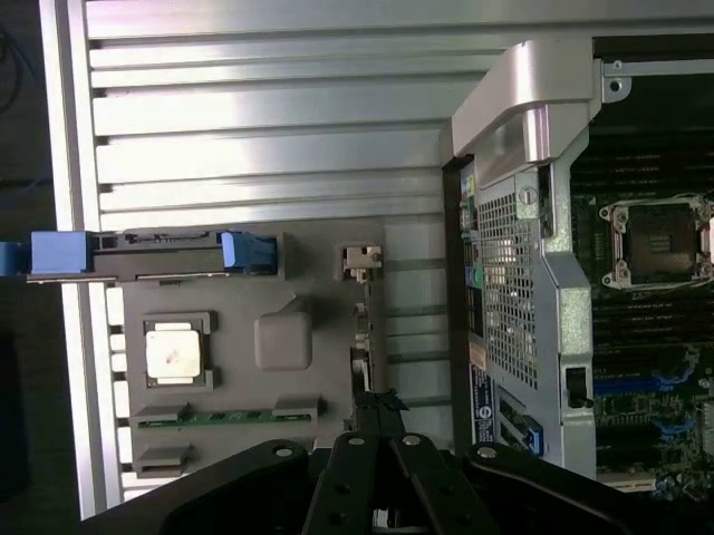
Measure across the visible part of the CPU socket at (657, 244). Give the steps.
True size ~ 7.3 cm
Edge pixels: (656, 200), (659, 288)
Size in pixels = sqrt((659 - 656)**2 + (288 - 200)**2) = 88 px
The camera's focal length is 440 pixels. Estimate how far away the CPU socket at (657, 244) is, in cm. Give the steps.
Depth = focal length * true size / size in pixels = 440 * 7.3 / 88 = 36.5 cm
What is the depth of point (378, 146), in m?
0.374
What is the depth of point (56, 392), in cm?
122.6
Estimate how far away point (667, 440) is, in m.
0.367
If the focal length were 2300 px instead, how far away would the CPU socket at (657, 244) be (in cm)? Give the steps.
Depth = focal length * true size / size in pixels = 2300 * 7.3 / 88 = 190.8 cm
